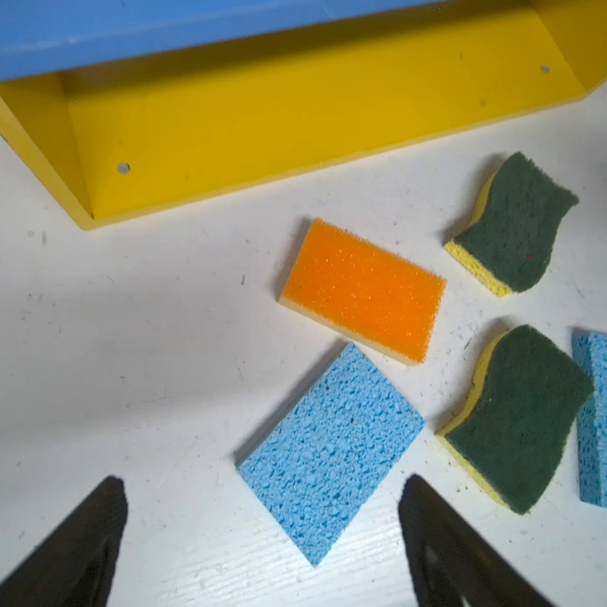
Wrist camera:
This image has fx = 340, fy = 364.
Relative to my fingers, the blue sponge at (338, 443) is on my right.
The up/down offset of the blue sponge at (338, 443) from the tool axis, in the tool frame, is 10.3 cm down.
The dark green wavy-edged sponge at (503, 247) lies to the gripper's right.
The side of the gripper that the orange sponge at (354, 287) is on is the right.
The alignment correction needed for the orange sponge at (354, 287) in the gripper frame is 7.5 cm to the right and 2.4 cm down.
